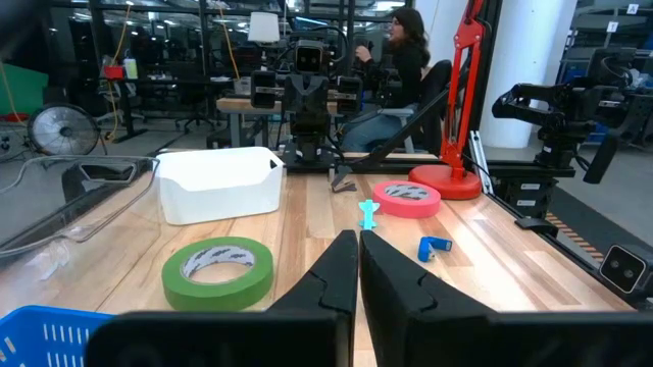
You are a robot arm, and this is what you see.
Suppose a camera move to centre the blue basket at pixel 44,331 is too large. Which side of centre will the blue basket at pixel 44,331 end up on, left or right?

Right.

Would an arrow drawn from the gripper pointing away from the green tape roll aim to the right or left?

Right.

Suppose the green tape roll was the goal and the gripper had been traveling to the right as the camera sees it. Has it stopped short or overshot?

Overshot.

